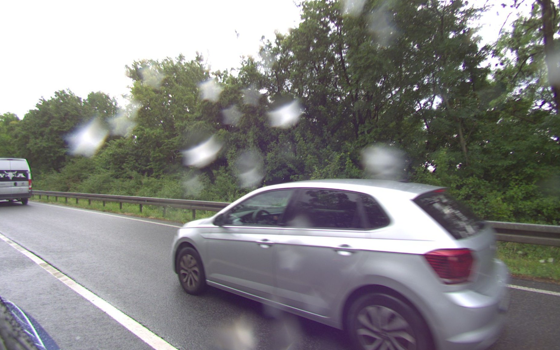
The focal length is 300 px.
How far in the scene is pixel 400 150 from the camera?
8.94 metres

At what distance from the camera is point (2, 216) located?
42.6ft

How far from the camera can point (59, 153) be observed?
30.9m

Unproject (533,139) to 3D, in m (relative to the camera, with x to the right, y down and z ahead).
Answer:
(7.10, -0.95, 8.73)

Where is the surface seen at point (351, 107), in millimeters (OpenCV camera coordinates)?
(2726, -2516, 11664)

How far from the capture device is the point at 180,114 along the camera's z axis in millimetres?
19165

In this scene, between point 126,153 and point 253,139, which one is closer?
point 253,139

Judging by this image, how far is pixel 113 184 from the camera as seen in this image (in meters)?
20.2

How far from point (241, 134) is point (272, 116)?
2010 millimetres

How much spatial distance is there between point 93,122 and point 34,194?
1706cm

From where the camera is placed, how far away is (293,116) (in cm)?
1391

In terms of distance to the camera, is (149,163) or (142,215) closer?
(142,215)

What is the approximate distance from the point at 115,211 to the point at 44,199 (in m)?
14.7

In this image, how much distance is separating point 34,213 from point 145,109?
9727 mm

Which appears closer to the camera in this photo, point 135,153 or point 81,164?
point 135,153

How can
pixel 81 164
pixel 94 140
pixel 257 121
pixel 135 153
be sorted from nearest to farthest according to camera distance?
pixel 257 121
pixel 135 153
pixel 81 164
pixel 94 140

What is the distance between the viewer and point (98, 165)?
74.0 ft

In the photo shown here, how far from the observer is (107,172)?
21.9 meters

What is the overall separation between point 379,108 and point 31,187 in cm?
1928

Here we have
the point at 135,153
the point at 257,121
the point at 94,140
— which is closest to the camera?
the point at 257,121

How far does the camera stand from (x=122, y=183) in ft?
67.9

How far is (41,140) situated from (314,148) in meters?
32.0

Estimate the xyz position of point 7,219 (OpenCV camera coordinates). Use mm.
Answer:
(-10867, 1721, 11832)
